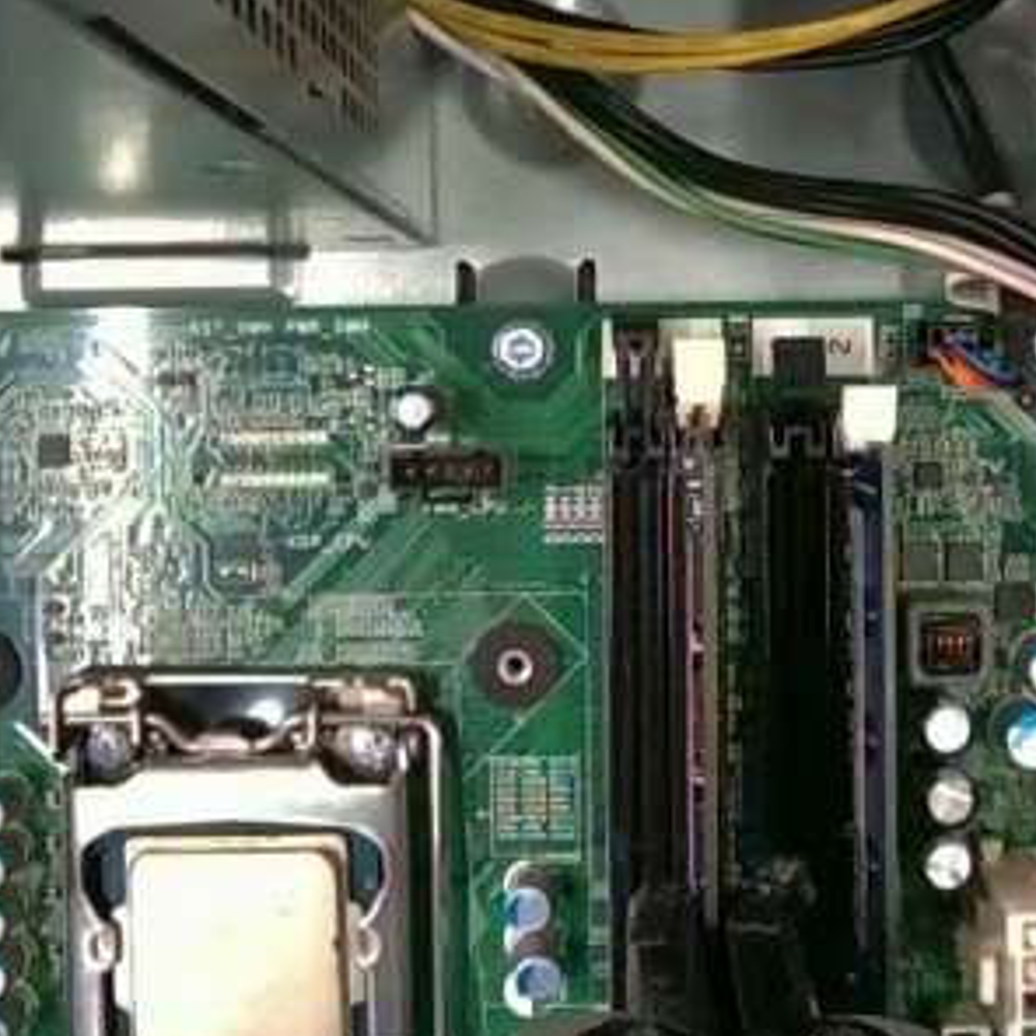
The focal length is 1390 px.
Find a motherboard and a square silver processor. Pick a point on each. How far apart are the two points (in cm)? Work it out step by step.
Motherboard: at (64, 726), depth: about 18.7 cm
Square silver processor: at (236, 964), depth: about 18.5 cm
Offset in the image plane: about 3.9 cm
Depth offset = 18.7 - 18.5 = 0.2 cm
Straight-line distance = sqrt(offset in the image plane^2 + depth offset^2) = sqrt(3.9^2 + 0.2^2) = 3.9 cm
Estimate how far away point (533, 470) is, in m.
0.19
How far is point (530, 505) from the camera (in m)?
0.19
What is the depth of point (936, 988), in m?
0.18
